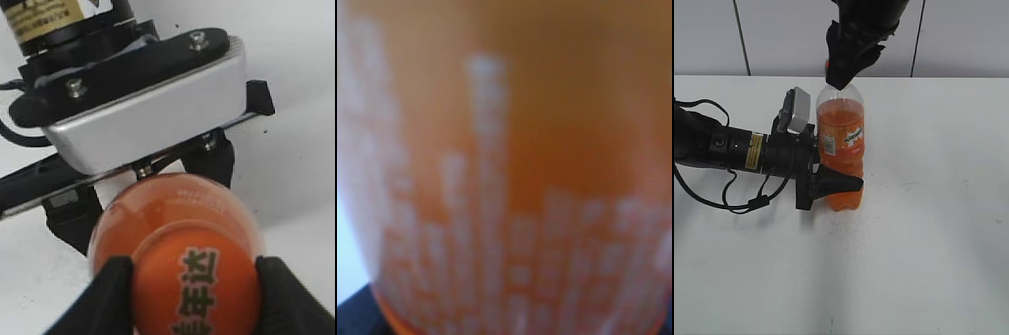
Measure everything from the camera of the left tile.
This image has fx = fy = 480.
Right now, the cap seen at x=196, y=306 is 2 cm from the gripper tips.
